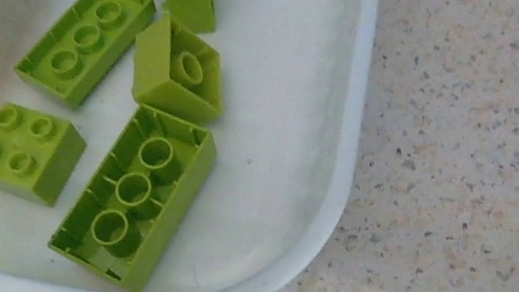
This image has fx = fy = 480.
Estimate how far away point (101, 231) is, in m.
0.17
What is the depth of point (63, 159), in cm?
19.0
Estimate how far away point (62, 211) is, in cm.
19.2
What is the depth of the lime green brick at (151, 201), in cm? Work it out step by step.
Real span ≈ 3.5 cm
Endpoints: (98, 171), (181, 219)
Apparent span = √((181 − 98)² + (219 − 171)²) = 96 px
Distance from the camera = focal length × real span / apparent span = 480 × 3.5 / 96 = 17.5 cm
